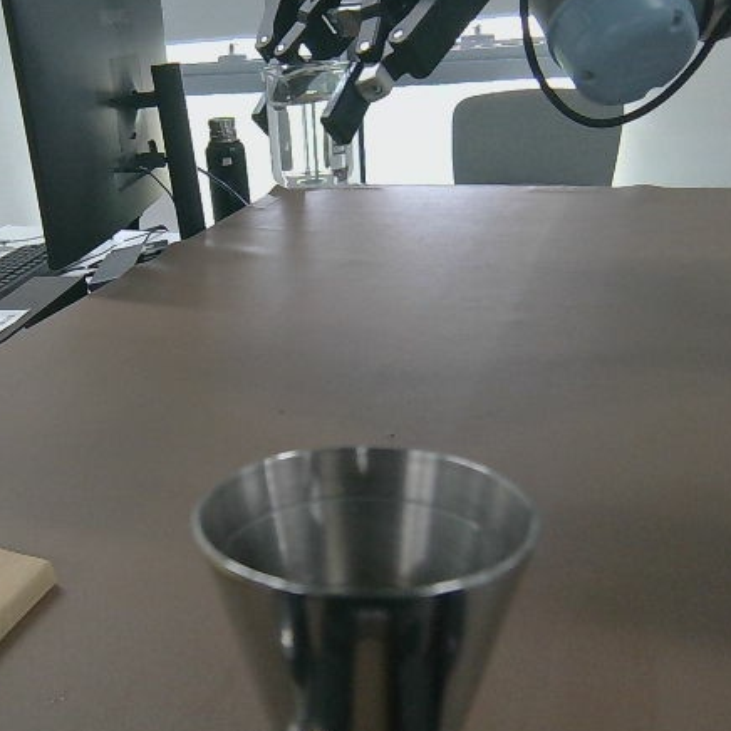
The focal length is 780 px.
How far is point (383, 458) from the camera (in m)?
0.248
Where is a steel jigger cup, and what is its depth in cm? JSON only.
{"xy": [404, 606], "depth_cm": 16.2}
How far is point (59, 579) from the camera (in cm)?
45.8
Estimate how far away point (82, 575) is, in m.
0.458
